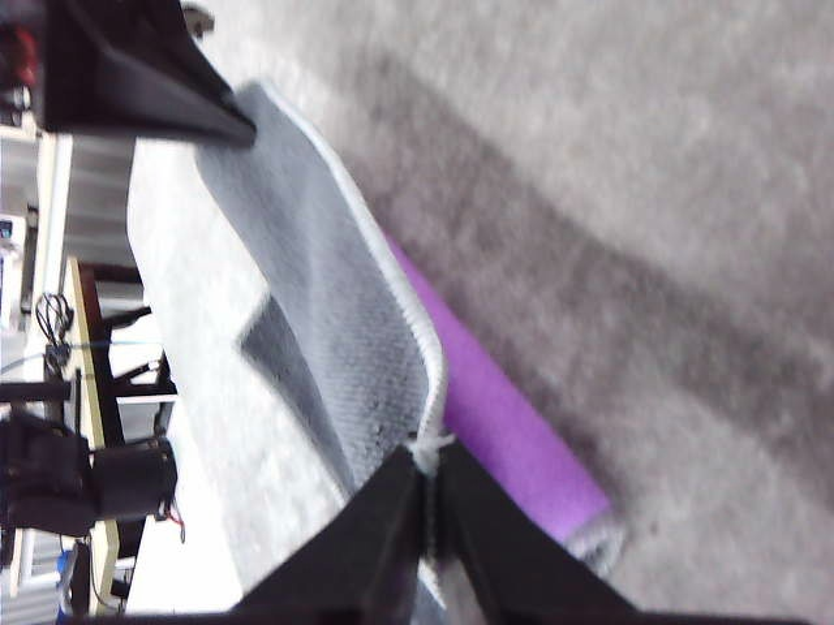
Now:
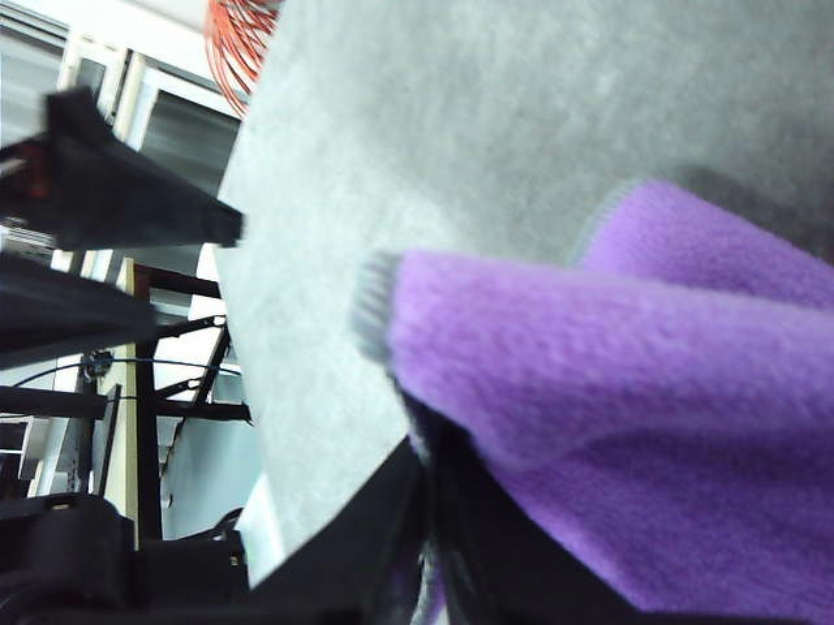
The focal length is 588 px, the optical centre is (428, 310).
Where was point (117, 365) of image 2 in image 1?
[75, 353]
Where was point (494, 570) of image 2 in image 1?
on the gripper
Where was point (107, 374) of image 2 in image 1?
[68, 363]
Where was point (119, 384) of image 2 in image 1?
[78, 368]
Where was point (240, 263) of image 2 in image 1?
[150, 246]
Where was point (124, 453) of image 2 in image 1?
[90, 423]
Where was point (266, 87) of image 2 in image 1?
hidden
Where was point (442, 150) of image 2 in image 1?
hidden
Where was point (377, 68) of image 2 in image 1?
hidden
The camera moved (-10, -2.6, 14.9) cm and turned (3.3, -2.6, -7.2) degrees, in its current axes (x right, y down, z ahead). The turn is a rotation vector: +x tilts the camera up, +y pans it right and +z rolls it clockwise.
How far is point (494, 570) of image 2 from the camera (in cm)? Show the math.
Match in image 1: it moves with the camera, so can't triangulate
Estimated depth: about 7.4 cm
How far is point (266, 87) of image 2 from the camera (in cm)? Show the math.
Match in image 1: hidden, so can't triangulate
Estimated depth: about 53.8 cm
